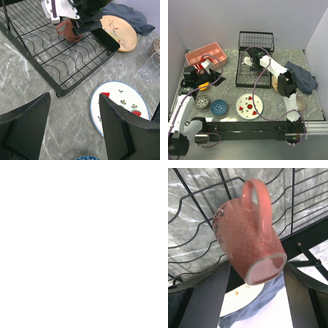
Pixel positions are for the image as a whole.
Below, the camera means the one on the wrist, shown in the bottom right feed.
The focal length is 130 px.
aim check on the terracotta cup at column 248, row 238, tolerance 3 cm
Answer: No
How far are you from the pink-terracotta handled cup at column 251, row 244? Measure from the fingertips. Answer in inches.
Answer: 1.6
